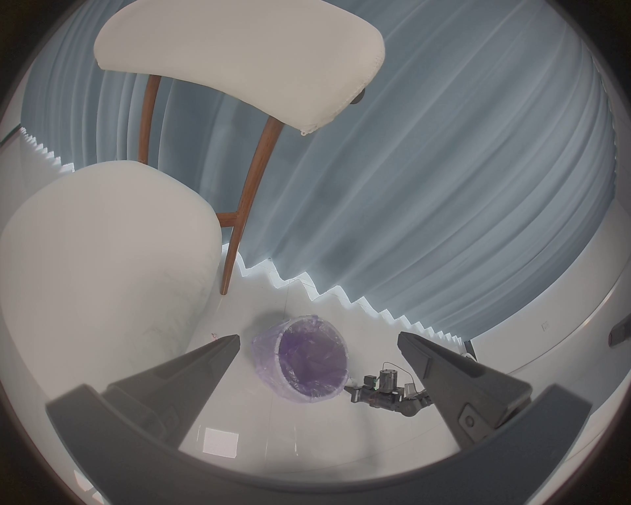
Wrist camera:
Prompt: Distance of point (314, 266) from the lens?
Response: 827 millimetres from the camera.

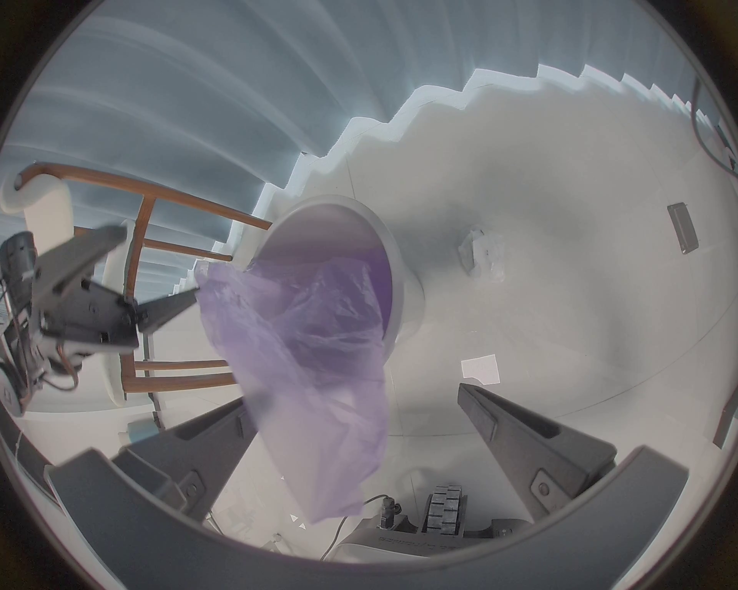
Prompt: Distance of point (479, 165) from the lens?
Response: 347 millimetres from the camera.

